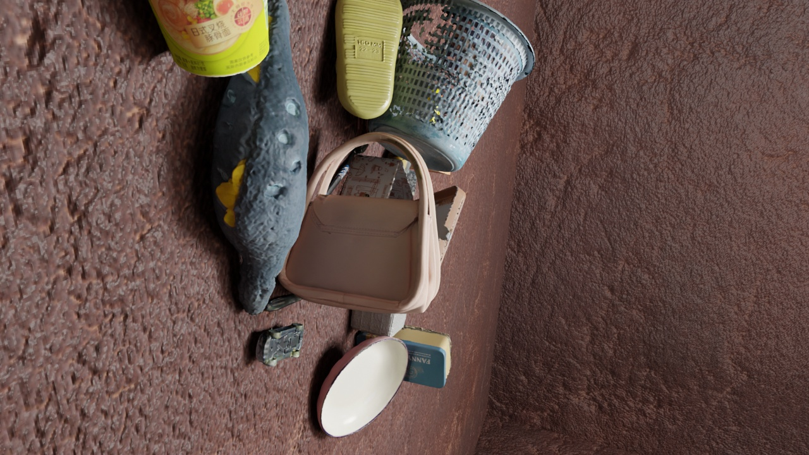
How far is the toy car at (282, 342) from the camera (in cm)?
72.6
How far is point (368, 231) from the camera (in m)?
0.69
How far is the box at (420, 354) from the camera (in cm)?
104.9
